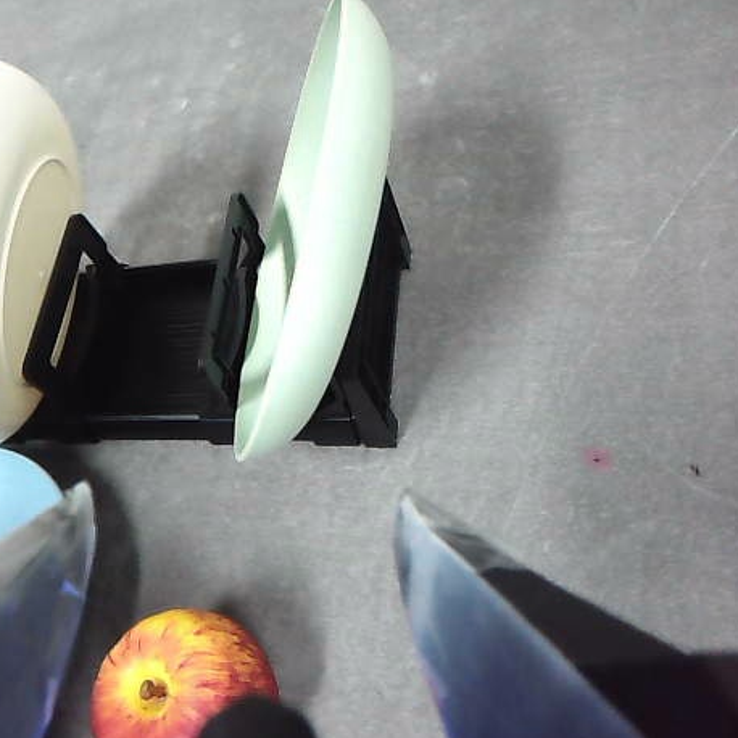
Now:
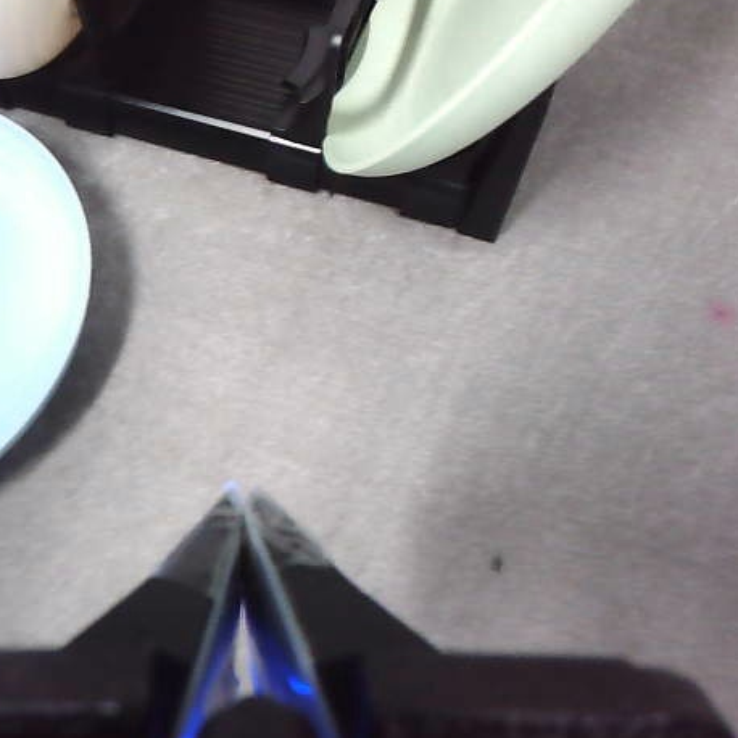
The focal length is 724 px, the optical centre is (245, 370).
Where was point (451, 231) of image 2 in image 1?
[361, 446]
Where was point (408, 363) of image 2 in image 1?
[351, 574]
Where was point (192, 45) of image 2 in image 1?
[139, 350]
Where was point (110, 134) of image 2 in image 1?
[95, 442]
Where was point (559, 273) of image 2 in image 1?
[454, 459]
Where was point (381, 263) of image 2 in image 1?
[312, 490]
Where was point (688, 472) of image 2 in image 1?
hidden
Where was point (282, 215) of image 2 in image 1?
[230, 470]
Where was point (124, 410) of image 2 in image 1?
hidden
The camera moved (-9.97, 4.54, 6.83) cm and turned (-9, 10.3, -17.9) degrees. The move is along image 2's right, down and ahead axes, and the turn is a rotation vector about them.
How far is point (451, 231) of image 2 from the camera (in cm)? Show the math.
Same point in image 1: (361, 446)
Lens distortion: small
Without the rotation = (361, 446) rotated by (9, -10.3, 17.9) degrees = (220, 345)
Parallax in x = 220 - 451 = -231 px
Pixels from centre = 220 - 245 = -25 px
Depth = (focal length · move right - pixels from centre · move ahead) / parallax = (724 · (-9.97) - (-25) · 6.83) / (-231) = (-7218.28 - (-170.75)) / (-231) = -7047.53 / (-231) = 30.5 cm
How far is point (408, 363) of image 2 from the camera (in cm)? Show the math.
Same point in image 1: (351, 574)
Lens distortion: small
Without the rotation = (351, 574) rotated by (9, -10.3, 17.9) degrees = (173, 458)
Parallax in x = 173 - 408 = -235 px
Pixels from centre = 173 - 245 = -72 px
Depth = (focal length · move right - pixels from centre · move ahead) / parallax = (724 · (-9.97) - (-72) · 6.83) / (-235) = (-7218.28 - (-491.76)) / (-235) = -6726.52 / (-235) = 28.6 cm
